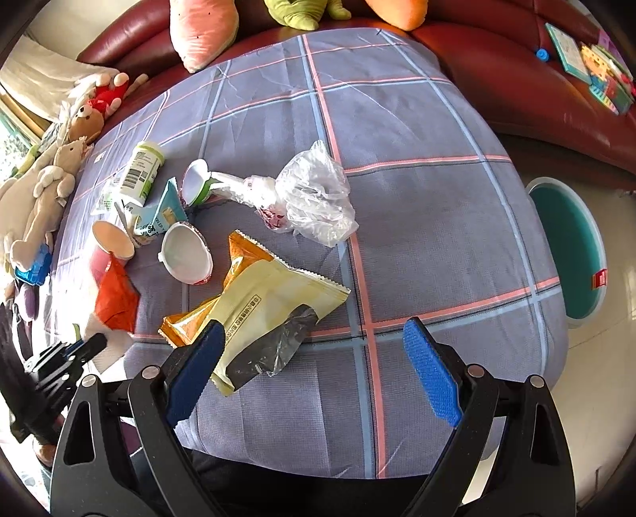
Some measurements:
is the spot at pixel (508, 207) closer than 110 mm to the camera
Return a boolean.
False
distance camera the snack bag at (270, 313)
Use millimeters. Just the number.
150
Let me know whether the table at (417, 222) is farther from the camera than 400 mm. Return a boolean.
False
